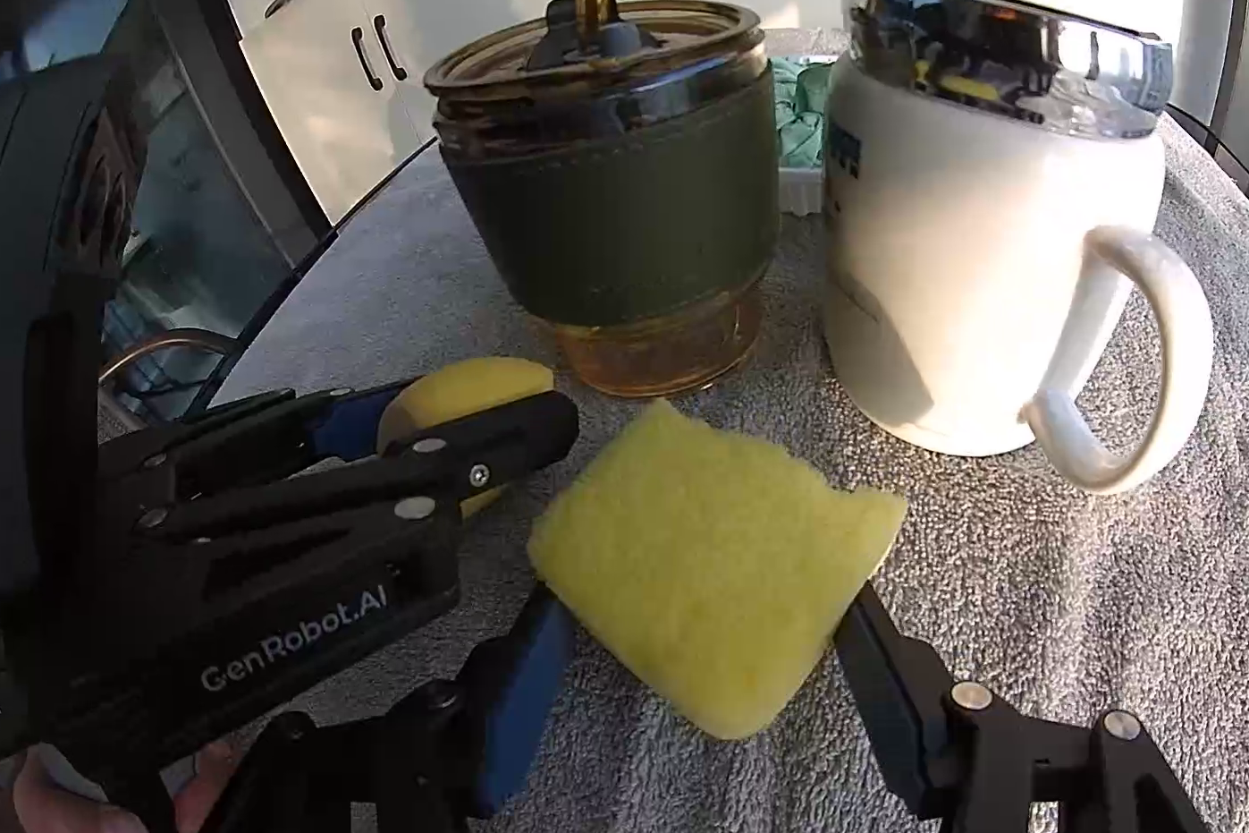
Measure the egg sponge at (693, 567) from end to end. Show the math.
Real size ≈ 5.6 cm
Edges: (625, 664), (780, 447)
Size in pixels = sqrt((780 - 625)^2 + (664 - 447)^2) = 267 px
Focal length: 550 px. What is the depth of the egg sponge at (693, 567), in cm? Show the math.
Depth = focal length * real size / size in pixels = 550 * 5.6 / 267 = 11.5 cm
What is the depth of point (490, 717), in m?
0.072
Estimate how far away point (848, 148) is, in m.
0.103
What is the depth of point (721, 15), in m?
0.112
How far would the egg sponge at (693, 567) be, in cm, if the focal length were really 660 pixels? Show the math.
Depth = focal length * real size / size in pixels = 660 * 5.6 / 267 = 13.8 cm
